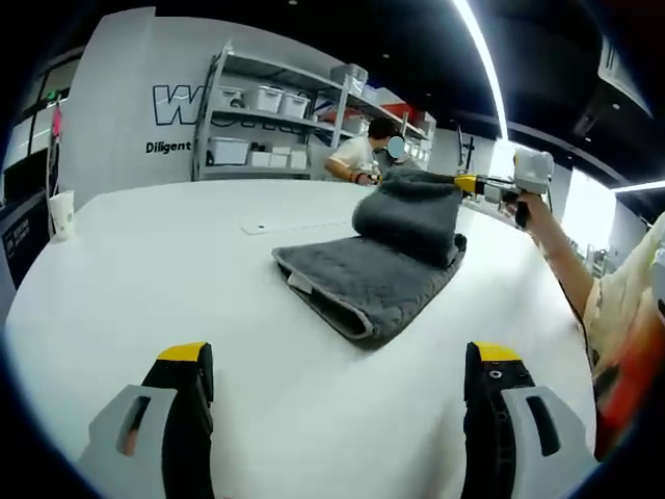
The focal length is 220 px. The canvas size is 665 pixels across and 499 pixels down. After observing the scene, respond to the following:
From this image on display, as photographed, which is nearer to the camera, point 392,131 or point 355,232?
point 355,232

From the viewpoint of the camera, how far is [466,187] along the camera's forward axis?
0.346m

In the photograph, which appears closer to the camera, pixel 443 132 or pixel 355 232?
pixel 355 232

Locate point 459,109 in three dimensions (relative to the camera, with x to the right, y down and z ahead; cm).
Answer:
(275.2, -311.8, 363.3)

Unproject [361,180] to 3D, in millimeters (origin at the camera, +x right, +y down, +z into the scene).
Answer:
(157, -446, 1382)

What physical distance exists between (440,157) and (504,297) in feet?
20.503

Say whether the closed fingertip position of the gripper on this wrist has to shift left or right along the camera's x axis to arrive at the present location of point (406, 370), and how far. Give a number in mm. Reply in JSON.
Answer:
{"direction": "right", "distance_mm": 57}

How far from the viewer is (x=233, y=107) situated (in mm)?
1476

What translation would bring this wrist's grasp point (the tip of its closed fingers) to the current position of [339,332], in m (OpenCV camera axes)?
(0.005, 0.020, 0.054)

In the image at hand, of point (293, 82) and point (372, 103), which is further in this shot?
point (372, 103)

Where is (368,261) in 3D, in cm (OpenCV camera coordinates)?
(4.2, 1.7, 29.2)

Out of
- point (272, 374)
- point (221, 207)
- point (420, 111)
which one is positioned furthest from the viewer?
point (420, 111)

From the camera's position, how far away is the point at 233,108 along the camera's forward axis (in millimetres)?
1477

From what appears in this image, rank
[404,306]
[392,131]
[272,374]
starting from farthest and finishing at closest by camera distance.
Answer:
[392,131] > [404,306] > [272,374]

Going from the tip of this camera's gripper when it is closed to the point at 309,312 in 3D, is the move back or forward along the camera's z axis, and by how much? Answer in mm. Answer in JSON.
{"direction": "forward", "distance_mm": 72}

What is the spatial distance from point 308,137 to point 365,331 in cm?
318.3

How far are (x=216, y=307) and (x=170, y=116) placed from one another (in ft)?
8.300

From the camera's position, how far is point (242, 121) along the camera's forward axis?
2.123 meters

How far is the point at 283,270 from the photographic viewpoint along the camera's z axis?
253mm

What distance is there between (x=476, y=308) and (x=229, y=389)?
0.934 feet

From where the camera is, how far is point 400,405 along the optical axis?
0.116m

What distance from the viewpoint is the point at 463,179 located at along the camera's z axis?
0.344 m

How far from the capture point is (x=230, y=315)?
16.8cm

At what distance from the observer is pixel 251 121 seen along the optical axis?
219.7 centimetres

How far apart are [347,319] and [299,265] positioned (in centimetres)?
8.3

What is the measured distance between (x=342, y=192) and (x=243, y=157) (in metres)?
1.670

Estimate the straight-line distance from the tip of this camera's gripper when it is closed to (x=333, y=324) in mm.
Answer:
59
